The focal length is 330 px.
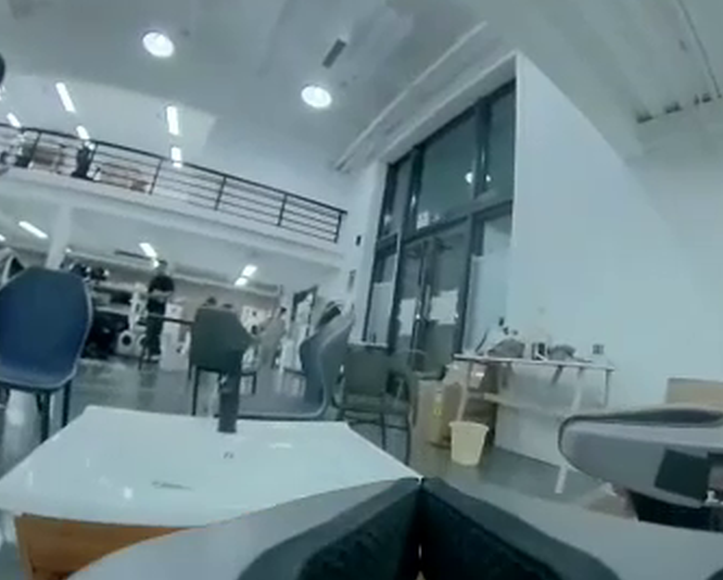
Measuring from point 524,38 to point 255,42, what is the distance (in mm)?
5049

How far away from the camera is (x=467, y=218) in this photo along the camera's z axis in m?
3.962

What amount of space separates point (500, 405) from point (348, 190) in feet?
19.689

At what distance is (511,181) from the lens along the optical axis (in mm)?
3537

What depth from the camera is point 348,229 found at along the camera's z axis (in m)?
6.829

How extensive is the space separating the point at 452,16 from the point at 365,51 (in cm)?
146.6

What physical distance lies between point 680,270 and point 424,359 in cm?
310.4

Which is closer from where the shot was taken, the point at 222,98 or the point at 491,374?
the point at 491,374

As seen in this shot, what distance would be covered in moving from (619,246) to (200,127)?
7.192 metres

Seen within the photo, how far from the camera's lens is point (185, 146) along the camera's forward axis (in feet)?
19.620

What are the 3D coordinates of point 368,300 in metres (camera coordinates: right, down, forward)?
(0.114, 0.197, 6.029)

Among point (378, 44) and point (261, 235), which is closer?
point (378, 44)

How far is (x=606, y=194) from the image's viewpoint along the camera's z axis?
211.1cm

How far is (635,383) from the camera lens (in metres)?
1.657

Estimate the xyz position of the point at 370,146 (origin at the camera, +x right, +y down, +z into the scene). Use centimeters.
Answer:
(12.0, -285.0, 628.1)

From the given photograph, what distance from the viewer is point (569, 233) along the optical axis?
237.1cm

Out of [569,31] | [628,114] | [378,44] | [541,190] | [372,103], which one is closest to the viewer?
[569,31]

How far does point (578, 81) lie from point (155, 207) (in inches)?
245.49

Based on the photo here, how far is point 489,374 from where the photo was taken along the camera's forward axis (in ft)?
8.293

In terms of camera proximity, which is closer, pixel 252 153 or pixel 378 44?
pixel 378 44

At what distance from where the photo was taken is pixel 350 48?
14.955 ft

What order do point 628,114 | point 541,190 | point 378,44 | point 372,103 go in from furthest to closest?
point 372,103
point 378,44
point 541,190
point 628,114

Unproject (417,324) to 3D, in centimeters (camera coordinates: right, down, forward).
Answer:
(78.2, 48.4, 448.7)
